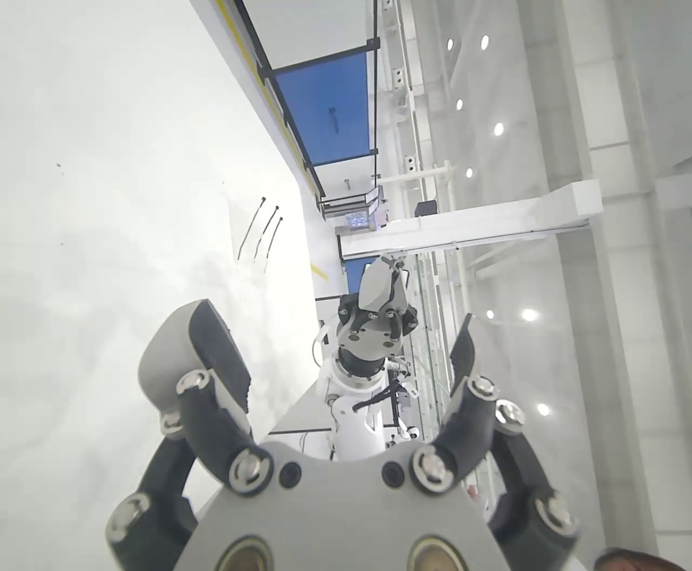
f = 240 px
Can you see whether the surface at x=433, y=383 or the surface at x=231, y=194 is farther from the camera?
the surface at x=433, y=383
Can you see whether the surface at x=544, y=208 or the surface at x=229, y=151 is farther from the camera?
the surface at x=544, y=208
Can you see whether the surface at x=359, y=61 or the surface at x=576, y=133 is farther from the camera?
the surface at x=576, y=133
